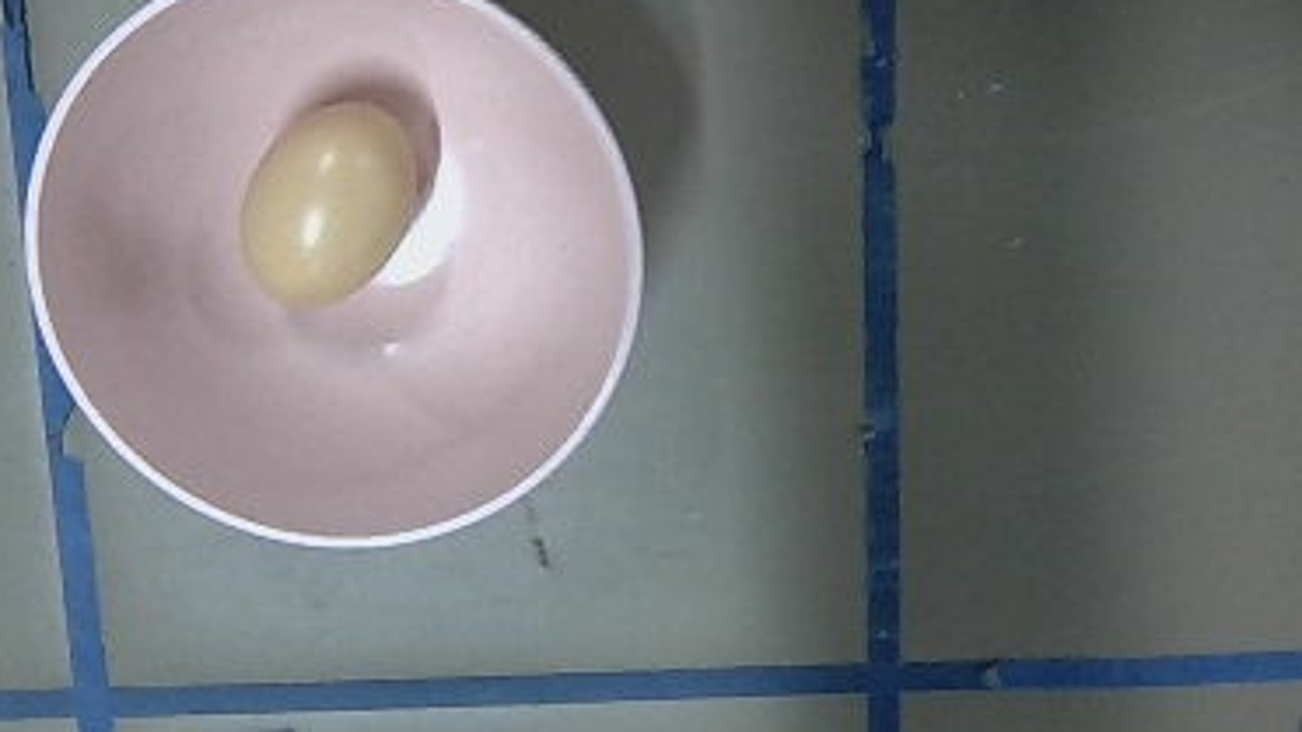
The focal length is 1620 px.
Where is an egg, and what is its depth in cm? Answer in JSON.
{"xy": [330, 204], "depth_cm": 41.9}
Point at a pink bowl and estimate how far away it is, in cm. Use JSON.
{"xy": [341, 394], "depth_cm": 45.2}
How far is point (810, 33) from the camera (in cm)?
45.4
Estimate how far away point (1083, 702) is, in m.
0.50
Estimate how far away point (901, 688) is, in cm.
49.6
